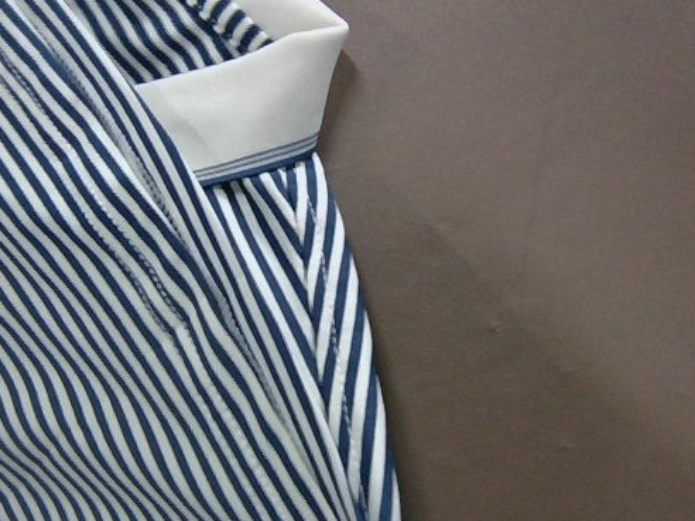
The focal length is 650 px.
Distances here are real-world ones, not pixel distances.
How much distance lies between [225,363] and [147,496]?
1.92 inches

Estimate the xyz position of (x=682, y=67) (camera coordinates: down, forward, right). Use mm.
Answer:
(-59, 203, 102)

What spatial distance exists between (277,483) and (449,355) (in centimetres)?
6.6

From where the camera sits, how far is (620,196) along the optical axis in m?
0.202

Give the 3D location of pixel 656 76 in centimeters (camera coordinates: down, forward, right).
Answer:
(-5.6, 20.4, 9.5)

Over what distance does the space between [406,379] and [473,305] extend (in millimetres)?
31

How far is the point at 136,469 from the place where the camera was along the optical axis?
200mm

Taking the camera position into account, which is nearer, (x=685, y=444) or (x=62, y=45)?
(x=685, y=444)

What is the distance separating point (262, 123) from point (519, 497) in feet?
0.459

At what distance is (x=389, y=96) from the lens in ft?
0.704

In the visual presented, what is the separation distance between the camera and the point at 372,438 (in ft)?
0.625

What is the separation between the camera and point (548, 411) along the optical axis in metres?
0.200

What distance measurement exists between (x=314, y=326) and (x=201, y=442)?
0.051 meters

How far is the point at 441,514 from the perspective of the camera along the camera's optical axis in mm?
201

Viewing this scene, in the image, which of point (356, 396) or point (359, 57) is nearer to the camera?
point (356, 396)

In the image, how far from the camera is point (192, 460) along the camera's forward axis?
7.82 inches

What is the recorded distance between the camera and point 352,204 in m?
0.213

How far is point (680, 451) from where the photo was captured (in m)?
0.194

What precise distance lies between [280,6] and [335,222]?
0.072 m

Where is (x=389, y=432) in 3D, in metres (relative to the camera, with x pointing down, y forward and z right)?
(0.054, 0.205, 0.013)
